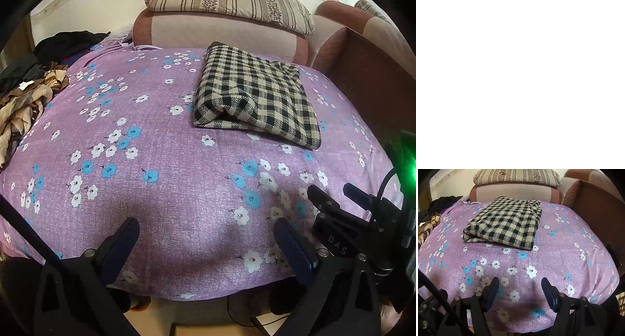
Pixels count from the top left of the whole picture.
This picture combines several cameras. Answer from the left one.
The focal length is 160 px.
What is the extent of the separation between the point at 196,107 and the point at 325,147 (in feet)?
0.82

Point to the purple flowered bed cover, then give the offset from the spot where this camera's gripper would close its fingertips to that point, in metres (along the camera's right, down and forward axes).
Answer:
[169,160], offset (-0.046, -0.050, 0.064)

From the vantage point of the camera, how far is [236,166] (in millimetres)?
198

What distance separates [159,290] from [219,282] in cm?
6.3

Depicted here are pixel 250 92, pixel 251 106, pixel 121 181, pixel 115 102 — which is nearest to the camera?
pixel 121 181

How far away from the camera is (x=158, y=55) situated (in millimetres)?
409

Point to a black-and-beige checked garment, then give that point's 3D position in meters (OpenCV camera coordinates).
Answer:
(255, 95), at (0.077, -0.124, 0.226)

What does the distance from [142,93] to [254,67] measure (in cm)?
24.3

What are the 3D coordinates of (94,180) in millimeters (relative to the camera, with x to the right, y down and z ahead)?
(-143, 10, 169)

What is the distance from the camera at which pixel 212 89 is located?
21.3 cm

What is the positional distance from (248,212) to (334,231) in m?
0.10

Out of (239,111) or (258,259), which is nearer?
(258,259)

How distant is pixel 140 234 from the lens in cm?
14.7

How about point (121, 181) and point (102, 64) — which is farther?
point (102, 64)

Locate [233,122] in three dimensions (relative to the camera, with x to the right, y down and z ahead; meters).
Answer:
(0.039, -0.074, 0.225)

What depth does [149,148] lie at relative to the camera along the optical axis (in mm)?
202

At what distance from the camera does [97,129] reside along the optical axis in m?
0.22

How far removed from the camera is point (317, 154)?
0.23m

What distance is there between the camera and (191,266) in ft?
0.46
